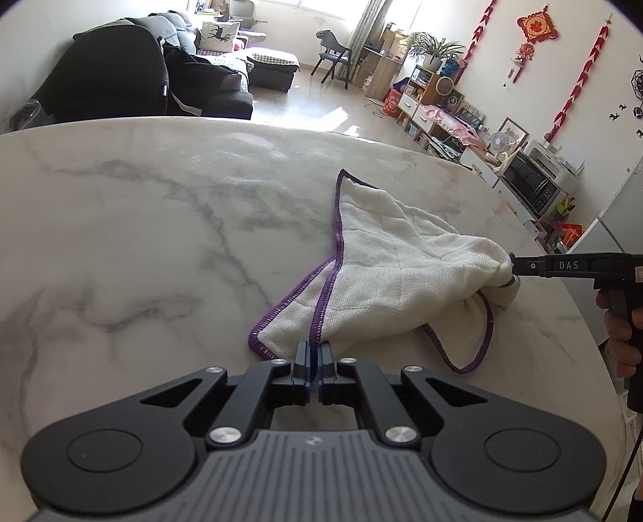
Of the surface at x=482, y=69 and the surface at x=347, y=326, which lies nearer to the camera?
The surface at x=347, y=326.
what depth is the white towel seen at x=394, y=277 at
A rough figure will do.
19 cm.
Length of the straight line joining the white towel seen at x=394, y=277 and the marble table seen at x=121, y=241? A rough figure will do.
20 cm.
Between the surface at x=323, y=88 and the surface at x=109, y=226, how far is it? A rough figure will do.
398 cm.
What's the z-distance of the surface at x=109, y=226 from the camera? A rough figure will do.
19 cm.
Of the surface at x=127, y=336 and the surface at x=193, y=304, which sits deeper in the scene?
The surface at x=193, y=304.
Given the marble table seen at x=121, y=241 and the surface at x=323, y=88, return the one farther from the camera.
The surface at x=323, y=88.
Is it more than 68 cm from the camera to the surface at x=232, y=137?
No.
